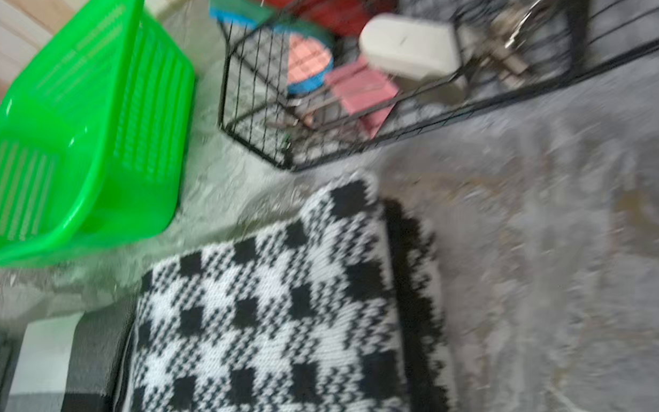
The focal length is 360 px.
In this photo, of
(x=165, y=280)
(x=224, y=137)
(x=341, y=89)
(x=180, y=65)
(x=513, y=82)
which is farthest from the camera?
(x=180, y=65)

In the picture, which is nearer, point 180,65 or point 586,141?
point 586,141

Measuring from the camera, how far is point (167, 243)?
0.354 metres

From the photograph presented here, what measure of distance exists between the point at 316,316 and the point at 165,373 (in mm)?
127

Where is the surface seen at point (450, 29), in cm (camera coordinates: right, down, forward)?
(6.4, -8.7, 20.4)

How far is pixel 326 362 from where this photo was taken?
16.8 cm

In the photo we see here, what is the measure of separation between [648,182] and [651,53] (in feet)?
0.197

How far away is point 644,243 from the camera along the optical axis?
0.527 ft

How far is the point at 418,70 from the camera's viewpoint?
210 millimetres

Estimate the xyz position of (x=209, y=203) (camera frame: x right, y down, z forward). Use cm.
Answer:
(-11.6, -0.1, 33.7)

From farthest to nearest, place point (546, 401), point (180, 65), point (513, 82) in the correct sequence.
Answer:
point (180, 65) → point (513, 82) → point (546, 401)

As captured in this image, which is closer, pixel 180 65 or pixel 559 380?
pixel 559 380

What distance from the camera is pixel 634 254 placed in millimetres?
161

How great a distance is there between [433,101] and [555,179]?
7.8 centimetres

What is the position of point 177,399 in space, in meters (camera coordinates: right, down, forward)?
(-0.097, 0.115, 0.216)

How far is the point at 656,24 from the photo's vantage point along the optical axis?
0.185m

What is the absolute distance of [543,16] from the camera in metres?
0.210

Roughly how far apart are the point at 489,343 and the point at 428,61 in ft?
0.461

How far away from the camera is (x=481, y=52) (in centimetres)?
20.4

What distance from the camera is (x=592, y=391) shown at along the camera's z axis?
15.2 cm

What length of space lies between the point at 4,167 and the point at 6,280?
0.218 m

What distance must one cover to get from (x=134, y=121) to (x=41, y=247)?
12.5 centimetres
